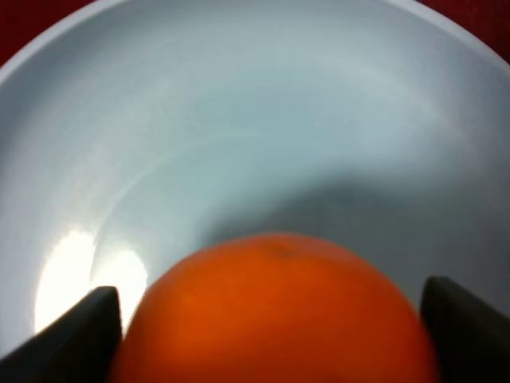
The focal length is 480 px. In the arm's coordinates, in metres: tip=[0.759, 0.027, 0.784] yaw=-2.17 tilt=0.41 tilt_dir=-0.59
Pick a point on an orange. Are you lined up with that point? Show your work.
Orange: pixel (252, 333)
Going straight down, the gripper lands at: (272, 312)
Error right in the image ≈ -0.004 m
Error up in the image ≈ 0.003 m
Image right, in the arm's axes = (cos(yaw), sin(yaw)) = (cos(-2.17), sin(-2.17)) = (-0.564, -0.826)
Image up, in the arm's axes = (-sin(yaw), cos(yaw)) = (0.826, -0.564)
Move = error right · image right + error up · image up = -0.004 · (-0.564, -0.826) + 0.003 · (0.826, -0.564) = (0.005, 0.002) m
Target = tip + move = (0.759, 0.027) + (0.005, 0.002) = (0.764, 0.029) m
Distance to move = √(0.005² + 0.002²) = 0.005 m
Lined up (within 0.02 m)? 0.005 < 0.02, so yes
